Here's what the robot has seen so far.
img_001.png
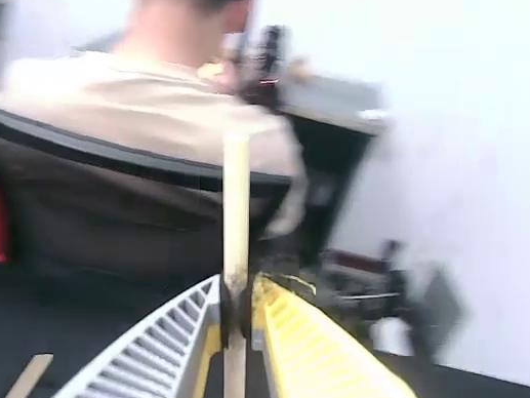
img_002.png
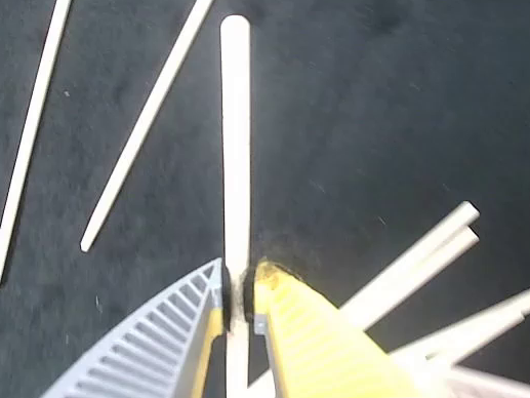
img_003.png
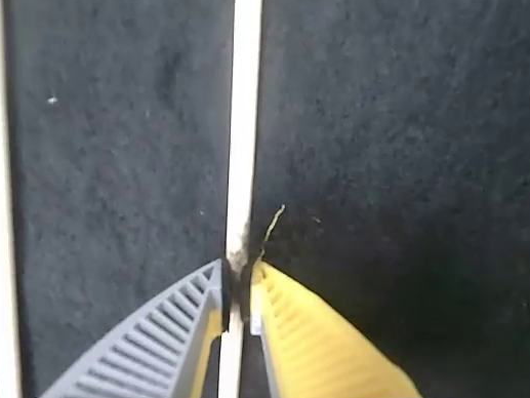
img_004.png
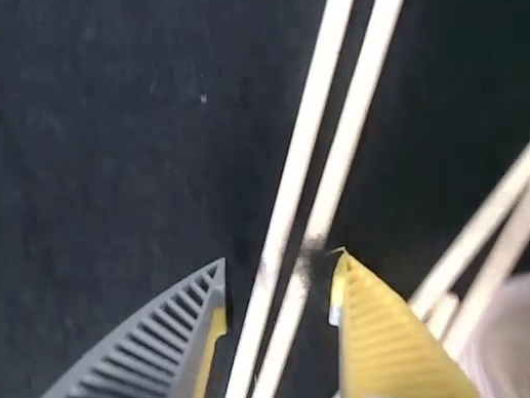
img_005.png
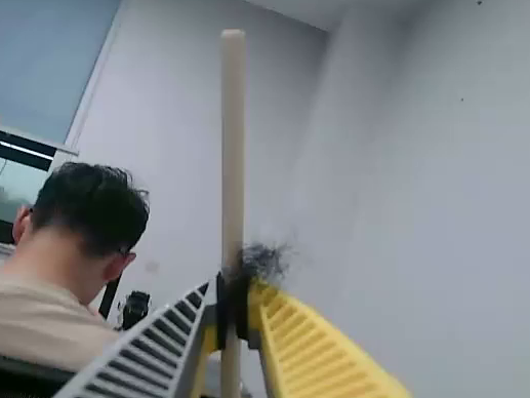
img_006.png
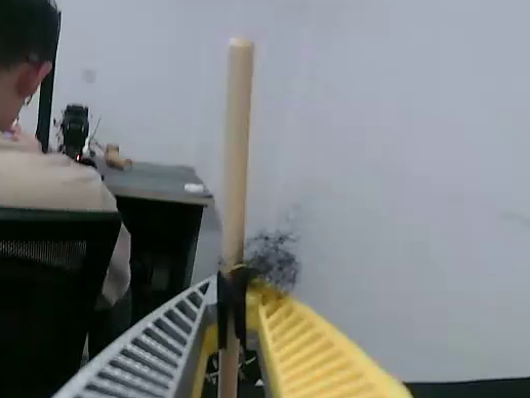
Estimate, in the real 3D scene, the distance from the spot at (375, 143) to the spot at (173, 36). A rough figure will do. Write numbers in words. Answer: One hundred three centimetres.
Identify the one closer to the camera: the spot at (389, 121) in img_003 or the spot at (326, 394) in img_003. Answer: The spot at (326, 394) in img_003.
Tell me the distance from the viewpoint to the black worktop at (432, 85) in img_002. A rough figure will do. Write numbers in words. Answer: Twenty-seven centimetres.
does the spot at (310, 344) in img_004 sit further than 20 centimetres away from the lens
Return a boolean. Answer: False
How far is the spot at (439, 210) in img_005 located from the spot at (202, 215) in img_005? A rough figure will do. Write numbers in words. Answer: One hundred twelve centimetres.
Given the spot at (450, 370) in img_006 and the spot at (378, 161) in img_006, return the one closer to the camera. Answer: The spot at (450, 370) in img_006.
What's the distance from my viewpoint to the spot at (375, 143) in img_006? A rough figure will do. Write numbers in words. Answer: One hundred twenty-nine centimetres.
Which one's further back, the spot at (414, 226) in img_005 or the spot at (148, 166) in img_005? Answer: The spot at (148, 166) in img_005.
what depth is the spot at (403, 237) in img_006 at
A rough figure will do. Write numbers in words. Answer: One hundred fourteen centimetres.
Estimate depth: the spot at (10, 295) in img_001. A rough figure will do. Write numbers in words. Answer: Fifty-six centimetres.
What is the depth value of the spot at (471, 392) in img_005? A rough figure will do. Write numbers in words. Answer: One hundred eight centimetres.
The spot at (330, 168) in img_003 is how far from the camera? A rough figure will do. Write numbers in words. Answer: Fourteen centimetres.
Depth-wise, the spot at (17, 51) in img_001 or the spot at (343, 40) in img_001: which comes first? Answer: The spot at (343, 40) in img_001.
